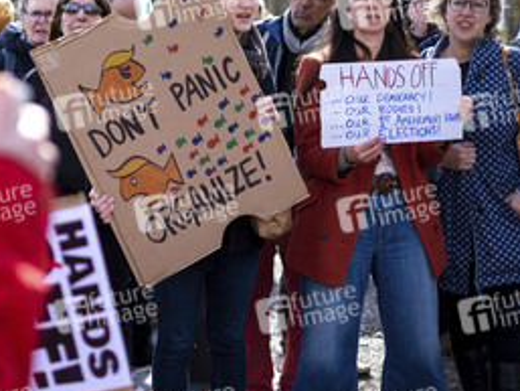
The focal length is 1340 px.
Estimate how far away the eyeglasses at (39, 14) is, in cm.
530.0
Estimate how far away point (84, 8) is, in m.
4.997
